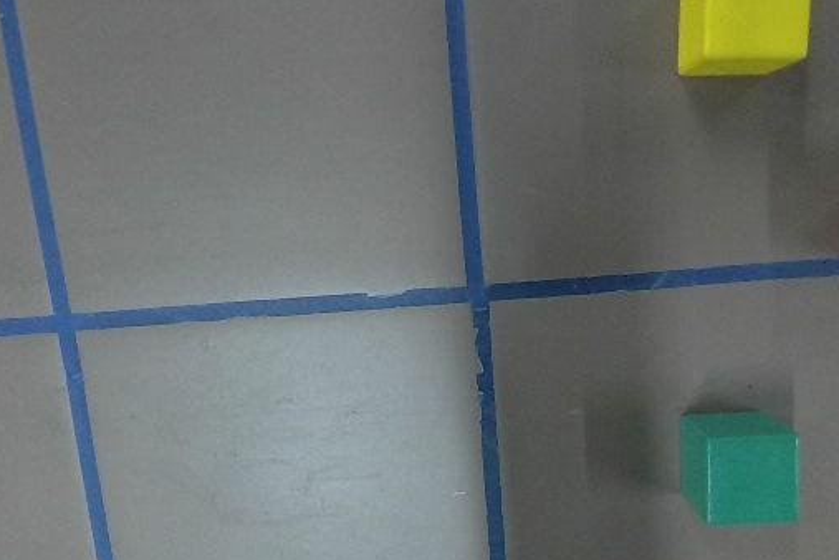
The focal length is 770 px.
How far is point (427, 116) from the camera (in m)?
0.419
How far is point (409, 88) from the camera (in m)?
0.417
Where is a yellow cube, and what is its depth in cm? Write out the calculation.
Location: (745, 7)
Edge pixels: (680, 17), (810, 17)
Size in pixels = 810 - 680 = 130 px
Physical size: about 6.1 cm
Distance from the camera = focal length * physical size / size in pixels = 770 * 6.1 / 130 = 36.1 cm
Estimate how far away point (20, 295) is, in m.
0.440
